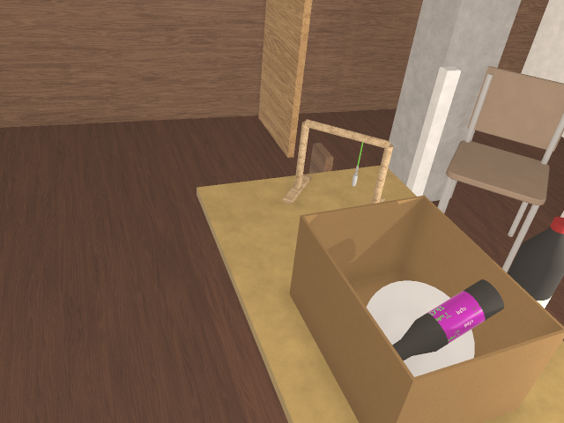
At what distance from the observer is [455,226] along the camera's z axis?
3.220 feet

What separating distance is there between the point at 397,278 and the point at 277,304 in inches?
12.09

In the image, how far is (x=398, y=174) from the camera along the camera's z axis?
2796mm

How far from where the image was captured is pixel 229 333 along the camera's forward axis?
6.363 ft

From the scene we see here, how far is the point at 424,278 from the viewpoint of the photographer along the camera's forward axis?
1.105 m

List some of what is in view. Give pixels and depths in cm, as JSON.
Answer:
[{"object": "bottle", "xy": [450, 320], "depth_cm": 79.8}]

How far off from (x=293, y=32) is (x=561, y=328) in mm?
2362

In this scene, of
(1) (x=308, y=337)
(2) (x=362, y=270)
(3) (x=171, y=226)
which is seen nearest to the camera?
(1) (x=308, y=337)

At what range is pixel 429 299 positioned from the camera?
0.915 metres

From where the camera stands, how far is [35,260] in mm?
2177

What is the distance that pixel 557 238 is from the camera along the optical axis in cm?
86.8

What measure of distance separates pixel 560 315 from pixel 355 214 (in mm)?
1681

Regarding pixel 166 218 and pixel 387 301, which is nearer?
pixel 387 301

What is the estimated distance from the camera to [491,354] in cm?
72.0

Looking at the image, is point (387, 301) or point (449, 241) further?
point (449, 241)

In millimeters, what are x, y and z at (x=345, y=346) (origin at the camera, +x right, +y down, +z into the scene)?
(112, 240, 860)

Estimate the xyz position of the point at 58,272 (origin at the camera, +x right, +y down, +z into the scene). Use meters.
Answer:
(-0.973, 0.267, 2.128)

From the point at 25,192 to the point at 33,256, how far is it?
54.1 cm
